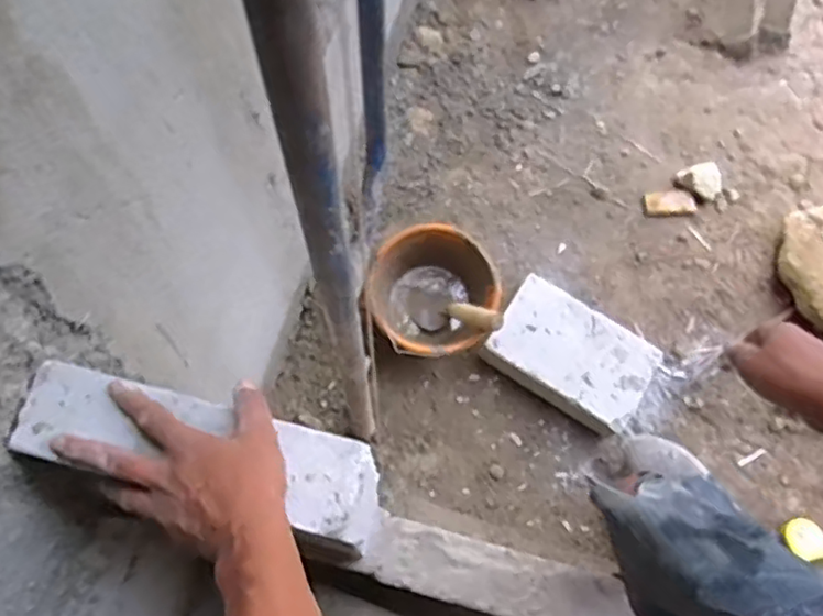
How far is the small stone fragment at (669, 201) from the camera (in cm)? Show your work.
Endpoints: (642, 204), (696, 201)
Real size ≈ 12.3 cm
Size in pixels = √((696 − 642)² + (204 − 201)²) = 54 px
Focal length ≈ 680 px
Distance = focal length × real size / size in pixels = 680 × 12.3 / 54 = 154.9 cm
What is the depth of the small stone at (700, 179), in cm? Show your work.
Endpoints: (673, 181), (722, 181)
Real size ≈ 11.2 cm
Size in pixels = 722 − 673 = 49 px
Distance = focal length × real size / size in pixels = 680 × 11.2 / 49 = 155.4 cm
